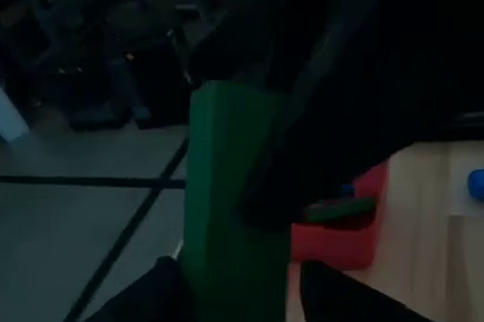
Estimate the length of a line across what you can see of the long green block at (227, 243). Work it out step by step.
True span ~ 2.7 cm
Edge pixels: (184, 242), (289, 246)
Span in the image = sqrt((289 - 184)**2 + (246 - 242)**2) = 105 px
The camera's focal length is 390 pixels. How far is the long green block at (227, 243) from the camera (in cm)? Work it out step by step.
Depth = focal length * true span / span in the image = 390 * 2.7 / 105 = 10.0 cm
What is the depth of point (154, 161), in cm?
227.8
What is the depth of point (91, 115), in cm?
279.4
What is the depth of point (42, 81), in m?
2.702
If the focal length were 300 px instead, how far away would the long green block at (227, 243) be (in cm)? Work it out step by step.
Depth = focal length * true span / span in the image = 300 * 2.7 / 105 = 7.7 cm
